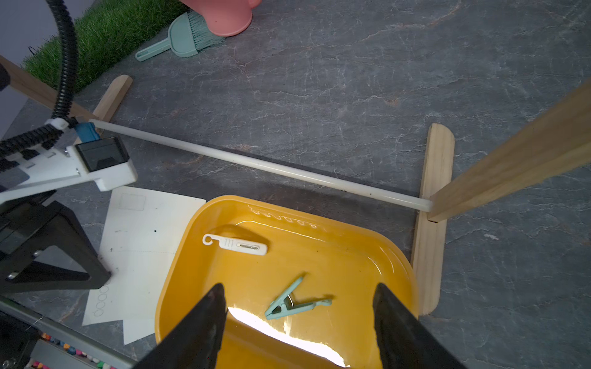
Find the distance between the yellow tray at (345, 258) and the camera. The camera is separated from the yellow tray at (345, 258) by 25.7 cm.
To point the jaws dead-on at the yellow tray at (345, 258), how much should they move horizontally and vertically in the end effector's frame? The sideways and vertical offset from the gripper's axis to the yellow tray at (345, 258) is 5.9 cm right and 10.8 cm down.
